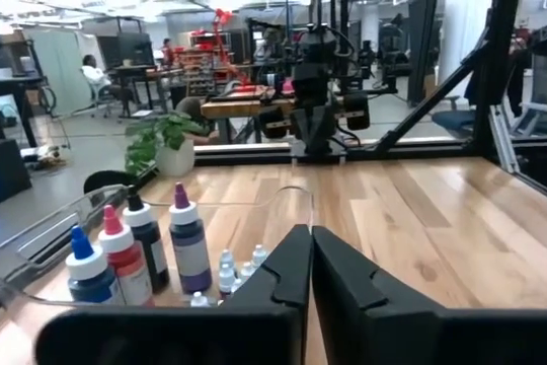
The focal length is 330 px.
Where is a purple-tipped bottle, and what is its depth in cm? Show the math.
Position in the image: (186, 224)
Edge pixels: (172, 240), (204, 234)
Size in pixels = √((204 − 172)² + (240 − 234)²) = 33 px
Actual size ≈ 3.2 cm
Depth = focal length × actual size / size in pixels = 330 × 3.2 / 33 = 32.0 cm
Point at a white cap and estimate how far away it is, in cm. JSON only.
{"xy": [85, 268], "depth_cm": 25.7}
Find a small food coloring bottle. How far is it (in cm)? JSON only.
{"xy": [94, 288], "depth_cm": 26.5}
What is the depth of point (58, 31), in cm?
354.4
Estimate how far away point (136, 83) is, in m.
3.899
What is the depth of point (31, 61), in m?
3.376
